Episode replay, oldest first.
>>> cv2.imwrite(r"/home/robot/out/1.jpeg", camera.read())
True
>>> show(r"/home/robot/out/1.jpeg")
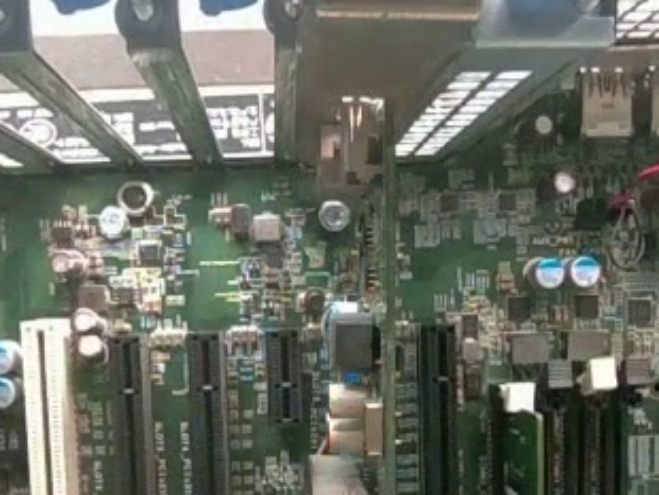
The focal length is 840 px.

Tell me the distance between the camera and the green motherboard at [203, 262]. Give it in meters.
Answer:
0.225 m
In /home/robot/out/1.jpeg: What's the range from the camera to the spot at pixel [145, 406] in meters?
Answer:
0.218 m
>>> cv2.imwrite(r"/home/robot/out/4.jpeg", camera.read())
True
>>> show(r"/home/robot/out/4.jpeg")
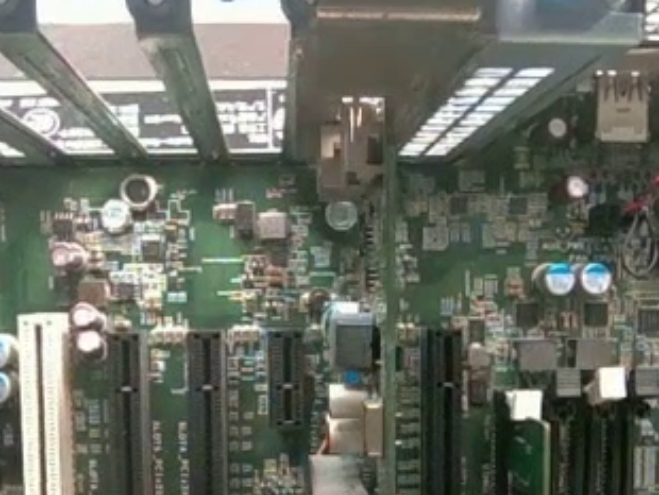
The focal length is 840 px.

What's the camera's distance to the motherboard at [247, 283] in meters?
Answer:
0.220 m
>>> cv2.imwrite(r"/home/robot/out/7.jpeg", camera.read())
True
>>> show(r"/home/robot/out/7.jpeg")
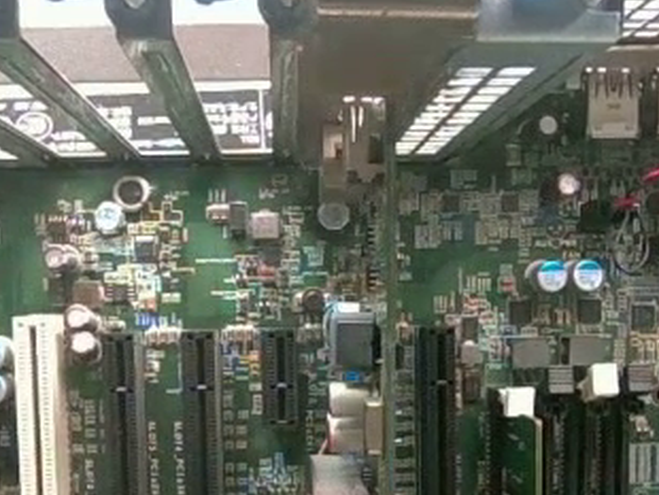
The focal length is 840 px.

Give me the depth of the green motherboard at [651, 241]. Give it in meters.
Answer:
0.226 m
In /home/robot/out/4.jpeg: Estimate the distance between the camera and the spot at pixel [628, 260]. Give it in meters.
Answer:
0.226 m
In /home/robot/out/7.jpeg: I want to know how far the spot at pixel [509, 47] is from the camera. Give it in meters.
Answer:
0.122 m
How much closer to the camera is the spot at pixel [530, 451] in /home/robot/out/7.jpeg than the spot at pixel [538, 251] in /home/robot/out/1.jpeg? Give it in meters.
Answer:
0.033 m
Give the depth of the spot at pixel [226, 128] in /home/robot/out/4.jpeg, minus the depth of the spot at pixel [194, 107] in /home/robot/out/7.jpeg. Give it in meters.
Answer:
0.046 m
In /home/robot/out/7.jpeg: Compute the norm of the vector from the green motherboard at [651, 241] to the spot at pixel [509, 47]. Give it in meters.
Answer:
0.124 m
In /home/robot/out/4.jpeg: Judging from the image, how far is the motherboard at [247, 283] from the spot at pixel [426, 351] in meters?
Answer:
0.050 m
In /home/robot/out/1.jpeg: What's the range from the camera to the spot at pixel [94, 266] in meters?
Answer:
0.222 m
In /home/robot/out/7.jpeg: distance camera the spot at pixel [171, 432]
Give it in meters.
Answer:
0.217 m
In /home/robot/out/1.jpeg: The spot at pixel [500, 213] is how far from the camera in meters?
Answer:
0.230 m
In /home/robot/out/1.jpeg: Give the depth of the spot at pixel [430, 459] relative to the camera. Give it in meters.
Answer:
0.221 m
